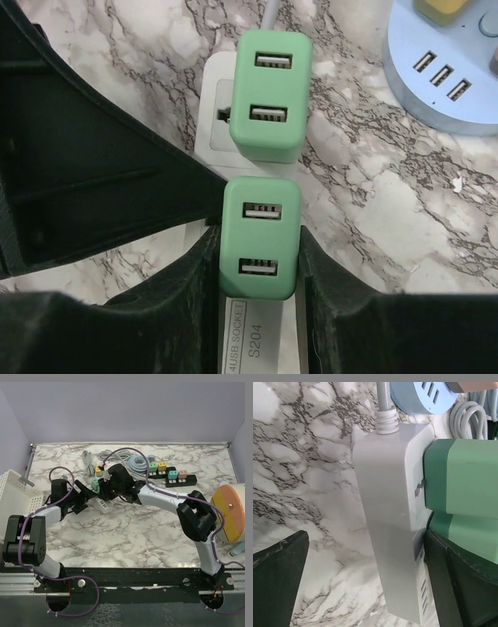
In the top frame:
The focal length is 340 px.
Q: Tell me by how much the round blue socket at (x=470, y=93) is farther from the camera than pixel (x=60, y=105). Answer in a sentence.
A: How much farther the round blue socket at (x=470, y=93) is than pixel (x=60, y=105) from the camera: 5.3 cm.
Q: What distance is the worktop at (x=408, y=233) from the camera at? Answer in a sentence.
A: The worktop at (x=408, y=233) appears at a camera distance of 20.2 cm.
Q: What's the distance from my viewpoint to the white socket strip at (x=252, y=355)? Answer in a sentence.
A: The camera is separated from the white socket strip at (x=252, y=355) by 15.9 cm.
Q: distance camera pixel (x=21, y=97)
Answer in a sentence.
A: In camera coordinates, pixel (x=21, y=97) has a depth of 11.1 cm.
